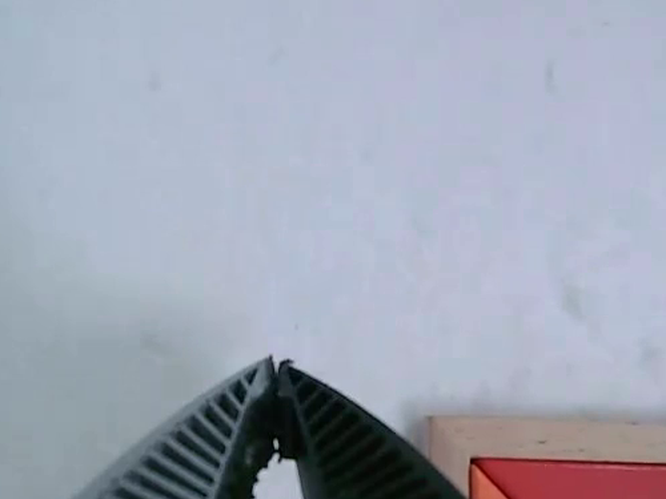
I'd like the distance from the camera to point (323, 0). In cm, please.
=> 19.3 cm
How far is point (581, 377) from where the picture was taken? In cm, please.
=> 16.1 cm
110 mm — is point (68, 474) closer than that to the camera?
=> no
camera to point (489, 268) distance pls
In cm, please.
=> 16.9 cm
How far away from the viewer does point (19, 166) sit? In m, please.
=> 0.169 m
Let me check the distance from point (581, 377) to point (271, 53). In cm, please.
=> 12.9 cm
